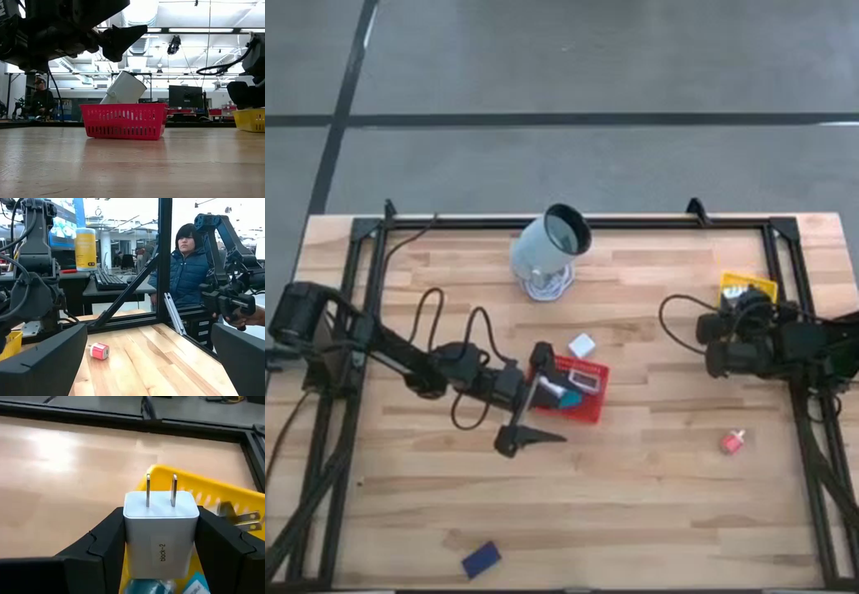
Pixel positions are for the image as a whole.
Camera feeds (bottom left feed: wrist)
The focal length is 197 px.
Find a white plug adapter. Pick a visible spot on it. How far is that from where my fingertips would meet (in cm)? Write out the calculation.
Where the fingertips would meet: at (163, 517), depth ≈ 10.9 cm
White plug adapter: at (160, 530), depth ≈ 9.3 cm
Forward = object depth − fingertip depth = 9.3 − 10.9 = -1.6 cm
Right of the fingertips ≈ -0.3 cm
Down from the fingertips ≈ 0.4 cm
Distance = √(forward² + right² + down²) = √((-1.6)² + (-0.3)² + 0.4²) = 1.7 cm
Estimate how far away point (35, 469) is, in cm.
22.7
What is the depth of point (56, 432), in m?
0.281
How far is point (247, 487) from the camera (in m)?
0.222
